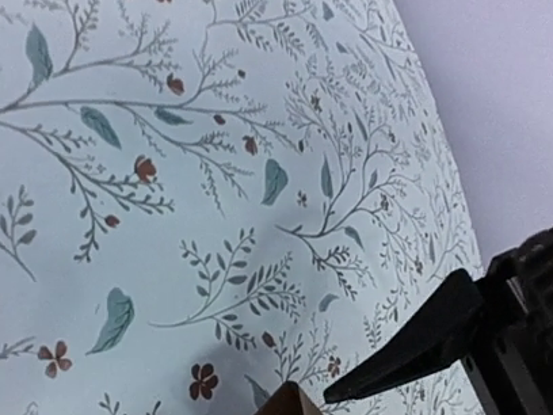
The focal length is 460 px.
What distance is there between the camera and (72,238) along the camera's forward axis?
15.5 cm

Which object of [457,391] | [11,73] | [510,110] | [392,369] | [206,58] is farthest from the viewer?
[510,110]

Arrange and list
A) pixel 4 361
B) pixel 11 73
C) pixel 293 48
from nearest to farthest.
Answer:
pixel 4 361 < pixel 11 73 < pixel 293 48

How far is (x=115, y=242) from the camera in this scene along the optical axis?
17.0cm

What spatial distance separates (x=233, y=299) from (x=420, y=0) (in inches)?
25.72

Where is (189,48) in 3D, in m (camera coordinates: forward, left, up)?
(0.236, 0.046, 0.086)

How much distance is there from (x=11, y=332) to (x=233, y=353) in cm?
10.3

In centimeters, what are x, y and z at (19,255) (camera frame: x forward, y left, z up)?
(13.7, 8.5, -1.5)

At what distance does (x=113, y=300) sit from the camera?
0.162m

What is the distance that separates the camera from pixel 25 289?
135 mm

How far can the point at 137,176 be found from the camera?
18.7 centimetres

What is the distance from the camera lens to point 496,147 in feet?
2.117

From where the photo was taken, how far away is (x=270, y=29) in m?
0.311

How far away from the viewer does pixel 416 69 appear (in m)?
0.606

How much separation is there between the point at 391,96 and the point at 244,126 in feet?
0.892

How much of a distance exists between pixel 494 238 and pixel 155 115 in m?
0.607

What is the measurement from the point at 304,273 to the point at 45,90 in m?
0.169

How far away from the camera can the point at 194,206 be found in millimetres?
208

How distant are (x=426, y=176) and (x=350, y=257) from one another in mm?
229

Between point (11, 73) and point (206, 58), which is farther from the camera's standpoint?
point (206, 58)

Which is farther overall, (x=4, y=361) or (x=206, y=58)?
(x=206, y=58)

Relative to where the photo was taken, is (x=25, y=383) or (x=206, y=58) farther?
(x=206, y=58)

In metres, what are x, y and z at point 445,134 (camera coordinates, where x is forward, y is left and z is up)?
(0.625, -0.240, 0.105)
